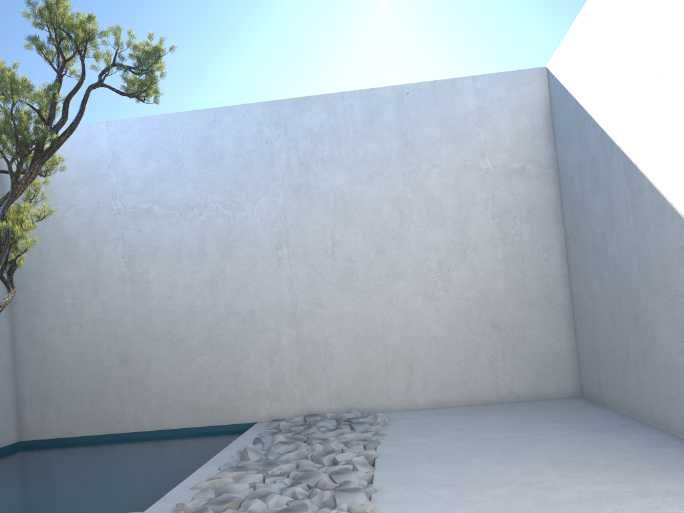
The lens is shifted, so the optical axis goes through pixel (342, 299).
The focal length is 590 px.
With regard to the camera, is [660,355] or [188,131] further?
[188,131]

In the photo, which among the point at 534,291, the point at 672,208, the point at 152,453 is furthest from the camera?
the point at 534,291

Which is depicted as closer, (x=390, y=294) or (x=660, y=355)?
(x=660, y=355)

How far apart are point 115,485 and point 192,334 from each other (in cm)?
182

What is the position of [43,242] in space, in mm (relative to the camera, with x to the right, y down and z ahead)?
(-2654, -503, 5257)

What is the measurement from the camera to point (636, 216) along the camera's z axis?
3.47 meters

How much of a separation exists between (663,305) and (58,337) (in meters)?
4.72

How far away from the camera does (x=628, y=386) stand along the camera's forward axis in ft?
12.6

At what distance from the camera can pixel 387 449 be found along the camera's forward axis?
354cm

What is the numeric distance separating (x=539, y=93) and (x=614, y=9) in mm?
1435

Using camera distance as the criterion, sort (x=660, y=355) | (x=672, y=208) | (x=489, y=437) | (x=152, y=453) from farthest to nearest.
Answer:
1. (x=152, y=453)
2. (x=489, y=437)
3. (x=660, y=355)
4. (x=672, y=208)

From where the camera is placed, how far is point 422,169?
500cm

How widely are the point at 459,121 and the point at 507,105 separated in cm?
42

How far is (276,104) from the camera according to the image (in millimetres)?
5117

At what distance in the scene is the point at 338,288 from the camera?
5.03 meters

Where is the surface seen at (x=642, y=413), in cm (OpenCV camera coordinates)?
(186, 71, 366)

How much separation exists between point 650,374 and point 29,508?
140 inches

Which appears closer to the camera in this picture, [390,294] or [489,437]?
[489,437]

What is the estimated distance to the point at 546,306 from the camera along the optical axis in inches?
192

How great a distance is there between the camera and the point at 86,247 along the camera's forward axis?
5225 mm

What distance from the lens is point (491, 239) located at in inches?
194

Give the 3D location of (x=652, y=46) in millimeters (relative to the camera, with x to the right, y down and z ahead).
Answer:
(1622, -1322, 3088)

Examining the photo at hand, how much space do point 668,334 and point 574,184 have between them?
1672mm
